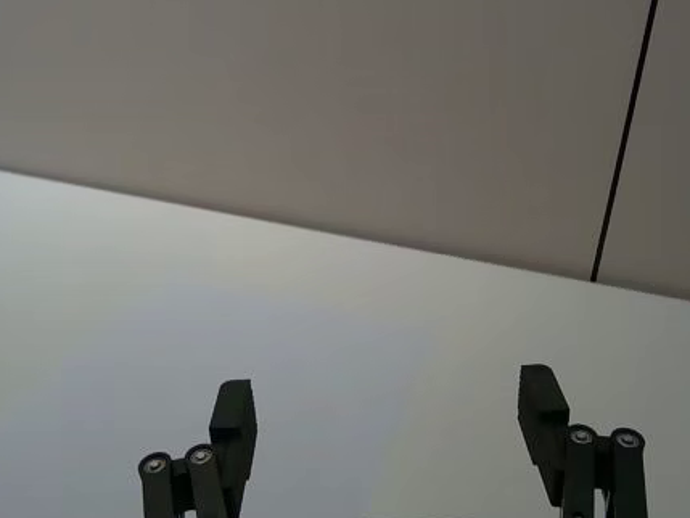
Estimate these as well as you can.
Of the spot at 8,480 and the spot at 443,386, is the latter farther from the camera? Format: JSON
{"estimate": true}
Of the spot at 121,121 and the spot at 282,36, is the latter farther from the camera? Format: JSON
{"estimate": false}
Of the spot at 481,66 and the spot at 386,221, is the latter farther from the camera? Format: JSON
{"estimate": true}
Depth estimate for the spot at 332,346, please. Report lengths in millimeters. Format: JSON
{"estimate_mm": 428}
